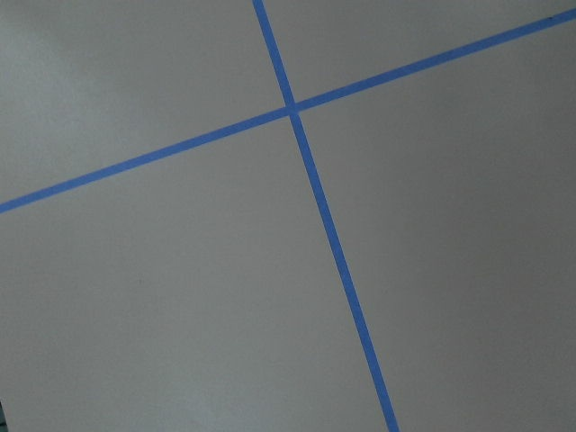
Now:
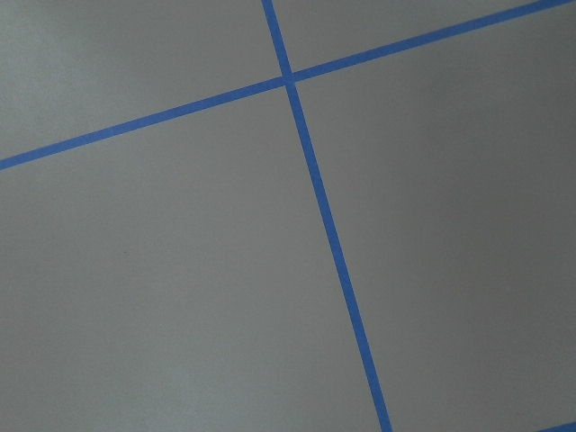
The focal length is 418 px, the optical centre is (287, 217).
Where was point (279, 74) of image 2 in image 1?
[283, 104]
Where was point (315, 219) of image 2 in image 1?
[323, 244]
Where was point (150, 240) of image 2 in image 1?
[165, 269]
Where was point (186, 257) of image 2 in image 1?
[200, 285]
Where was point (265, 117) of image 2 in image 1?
[270, 147]
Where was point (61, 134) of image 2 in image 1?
[77, 170]
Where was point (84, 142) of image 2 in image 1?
[99, 177]
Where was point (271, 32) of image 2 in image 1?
[273, 65]
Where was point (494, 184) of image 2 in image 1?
[499, 205]
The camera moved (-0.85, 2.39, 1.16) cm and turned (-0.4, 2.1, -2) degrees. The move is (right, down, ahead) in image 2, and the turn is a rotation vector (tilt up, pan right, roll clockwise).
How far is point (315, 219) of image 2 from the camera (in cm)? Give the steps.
Same point in image 1: (323, 244)
Lens distortion: small
Without the rotation = (323, 244) rotated by (0.4, -2.1, 2) degrees = (307, 242)
Shift in y = 242 - 219 = 23 px
Pixels from centre = 242 - 217 = 25 px
Depth = (focal length × move down - pixels from centre × move ahead) / shift = (418 × 2.39 - 25 × 1.16) / 23 = (999.02 - 29) / 23 = 970.02 / 23 = 42.2 cm
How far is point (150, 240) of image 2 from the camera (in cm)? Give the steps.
Same point in image 1: (165, 269)
Lens distortion: small
Without the rotation = (165, 269) rotated by (0.4, -2.1, 2) degrees = (147, 262)
Shift in y = 262 - 240 = 22 px
Pixels from centre = 262 - 217 = 45 px
Depth = (focal length × move down - pixels from centre × move ahead) / shift = (418 × 2.39 - 45 × 1.16) / 22 = (999.02 - 52.2) / 22 = 946.82 / 22 = 43.0 cm
